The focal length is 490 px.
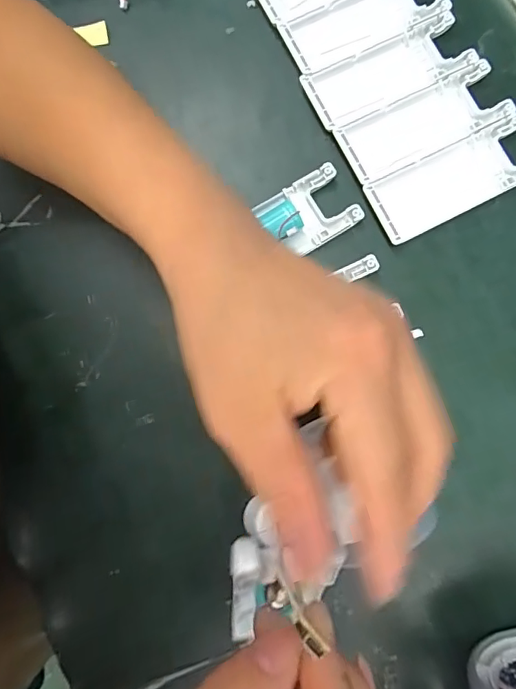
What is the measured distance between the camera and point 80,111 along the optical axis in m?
0.189

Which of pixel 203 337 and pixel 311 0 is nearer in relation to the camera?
pixel 203 337

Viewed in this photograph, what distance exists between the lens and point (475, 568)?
0.900 ft

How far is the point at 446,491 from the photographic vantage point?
0.273m

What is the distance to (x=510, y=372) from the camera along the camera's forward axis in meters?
0.271

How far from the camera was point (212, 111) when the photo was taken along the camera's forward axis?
0.277m

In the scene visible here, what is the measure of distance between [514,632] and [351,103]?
290 mm

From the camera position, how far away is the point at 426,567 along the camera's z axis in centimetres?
27.6

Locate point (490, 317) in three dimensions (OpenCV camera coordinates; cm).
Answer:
(13.2, -1.8, 27.0)

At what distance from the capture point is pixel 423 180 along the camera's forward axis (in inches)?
10.47

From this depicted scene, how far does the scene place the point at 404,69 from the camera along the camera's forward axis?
0.869 ft

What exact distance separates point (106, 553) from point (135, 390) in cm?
7.9

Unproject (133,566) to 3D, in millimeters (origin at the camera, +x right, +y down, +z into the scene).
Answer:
(-61, 104, 283)

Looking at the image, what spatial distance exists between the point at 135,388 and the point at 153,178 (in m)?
0.134

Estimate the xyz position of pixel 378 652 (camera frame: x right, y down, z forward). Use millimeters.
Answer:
(61, 144, 278)

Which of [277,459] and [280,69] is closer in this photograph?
[277,459]

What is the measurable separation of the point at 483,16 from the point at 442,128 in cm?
8.5

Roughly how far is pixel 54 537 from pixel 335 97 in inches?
11.14

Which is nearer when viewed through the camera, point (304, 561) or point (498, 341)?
point (304, 561)

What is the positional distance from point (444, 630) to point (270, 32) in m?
0.341

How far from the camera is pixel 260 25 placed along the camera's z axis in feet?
0.881
